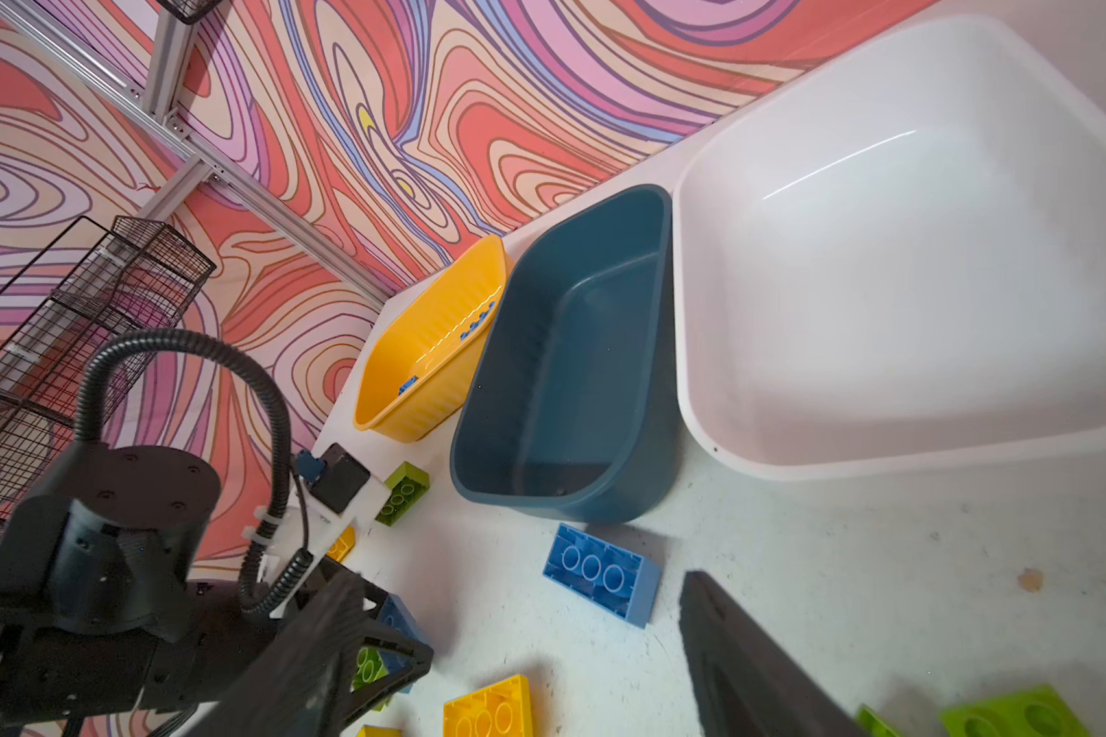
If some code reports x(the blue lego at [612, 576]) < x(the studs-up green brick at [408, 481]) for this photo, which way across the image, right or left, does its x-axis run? Left
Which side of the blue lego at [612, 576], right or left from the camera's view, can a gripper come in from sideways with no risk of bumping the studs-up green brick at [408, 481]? Right
